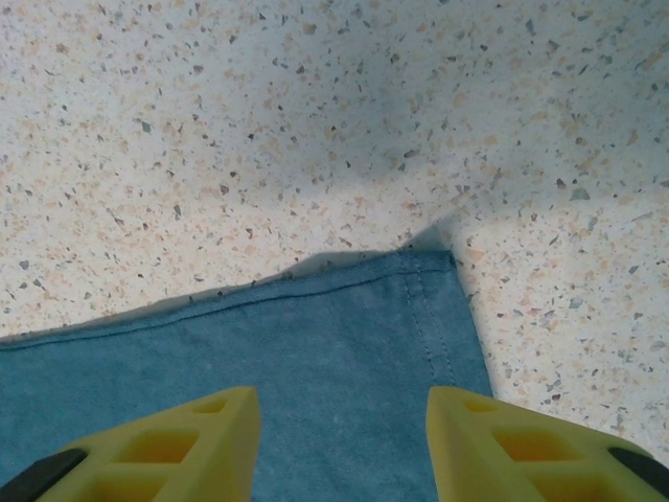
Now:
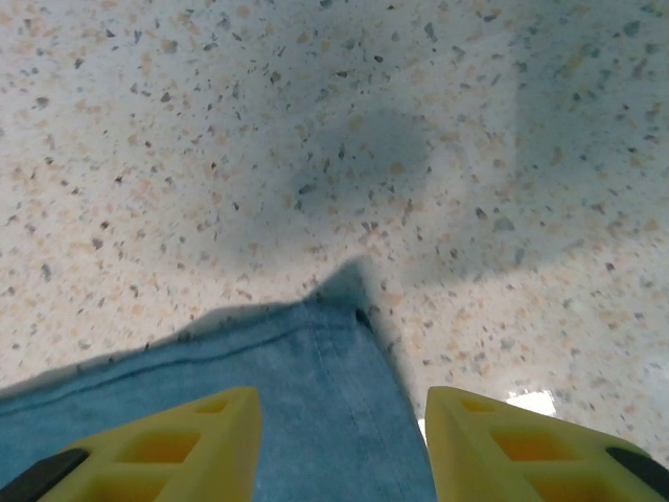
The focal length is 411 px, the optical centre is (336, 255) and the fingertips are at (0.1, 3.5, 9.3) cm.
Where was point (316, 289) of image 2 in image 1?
[410, 241]
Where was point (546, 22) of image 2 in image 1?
[631, 23]
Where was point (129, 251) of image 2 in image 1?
[250, 198]
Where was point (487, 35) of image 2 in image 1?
[579, 31]
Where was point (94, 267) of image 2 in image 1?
[218, 209]
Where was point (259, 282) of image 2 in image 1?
[360, 232]
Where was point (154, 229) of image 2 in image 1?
[274, 180]
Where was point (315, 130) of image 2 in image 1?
[423, 103]
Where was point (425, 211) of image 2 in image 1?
[512, 179]
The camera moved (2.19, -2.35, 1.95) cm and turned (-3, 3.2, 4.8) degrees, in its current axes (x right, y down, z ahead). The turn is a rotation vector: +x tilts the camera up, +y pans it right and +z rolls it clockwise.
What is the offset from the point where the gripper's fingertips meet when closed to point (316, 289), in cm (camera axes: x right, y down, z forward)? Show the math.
Same point in image 1: (410, 241)
Lens distortion: small
Corrected for the turn = (410, 241) rotated by (3, -3.2, -4.8) degrees = (384, 214)
Disparity in y = 214 - 289 = -75 px
Pixels from centre = 214 - 255 = -41 px
Depth = (focal length * move down - pixels from centre * move ahead) / disparity = (411 * (-2.35) - (-41) * 1.95) / (-75) = (-965.85 - (-79.95)) / (-75) = -885.9 / (-75) = 11.8 cm
Right of the camera = (x - centre x) * depth / focal length = (316 - 336) * 11.8 / 411 = -0.6 cm
Down from the camera = (y - centre y) * depth / focal length = (289 - 255) * 11.8 / 411 = 1.0 cm
From the fingertips = (right, down, depth) - fingertips = (-0.6, 1.0, 11.8) - (0.1, 3.5, 9.3) = (-0.7, -2.5, 2.5) cm
If I closed now, would that point be between the fingertips? no
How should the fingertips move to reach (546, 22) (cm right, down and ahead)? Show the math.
Same point in image 1: (631, 23)
Lens distortion: small
Corrected for the turn = (631, 23) rotated by (3, -3.2, -4.8) degrees = (585, -20)
Disparity in y = -20 - 22 = -42 px
Pixels from centre = -20 - 255 = -275 px
Depth = (focal length * move down - pixels from centre * move ahead) / disparity = (411 * (-2.35) - (-275) * 1.95) / (-42) = (-965.85 - (-536.25)) / (-42) = -429.6 / (-42) = 10.2 cm
Right of the camera = (x - centre x) * depth / focal length = (546 - 336) * 10.2 / 411 = 5.2 cm
Down from the camera = (y - centre y) * depth / focal length = (22 - 255) * 10.2 / 411 = -5.8 cm
From the fingertips = (right, down, depth) - fingertips = (5.2, -5.8, 10.2) - (0.1, 3.5, 9.3) = (5.1, -9.3, 0.9) cm
If I closed now, would that point be between the fingertips? no
